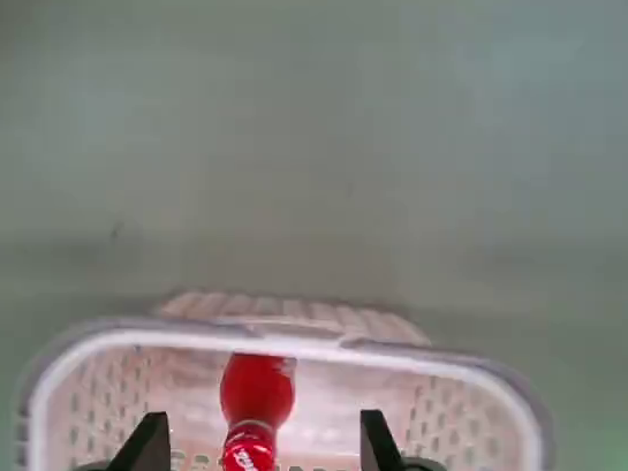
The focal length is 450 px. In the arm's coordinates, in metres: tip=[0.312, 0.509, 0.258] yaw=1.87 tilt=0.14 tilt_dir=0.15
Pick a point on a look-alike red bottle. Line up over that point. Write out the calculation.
Look-alike red bottle: pixel (258, 390)
Spot straight below the gripper: (288, 256)
Offset right in the image: about -0.018 m
Offset up in the image: about -0.064 m
Image right, in the arm's axes = (cos(yaw), sin(yaw)) = (cos(1.87), sin(1.87)) = (-0.295, 0.956)
Image up, in the arm's axes = (-sin(yaw), cos(yaw)) = (-0.956, -0.295)
Move = offset right * image right + offset up * image up = -0.018 * (-0.295, 0.956) + (-0.064) * (-0.956, -0.295) = (0.066, 0.002) m
Goal = tip + move = (0.312, 0.509) + (0.066, 0.002) = (0.378, 0.511) m
Distance to move = sqrt(0.066^2 + 0.002^2) = 0.066 m
Lined up before moving (within 0.02 m)? 0.066 >= 0.02, so no
